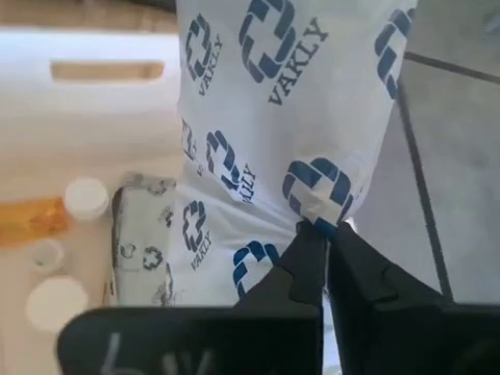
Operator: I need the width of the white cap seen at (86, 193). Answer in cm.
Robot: 4 cm
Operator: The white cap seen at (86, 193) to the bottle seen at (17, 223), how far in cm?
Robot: 8 cm
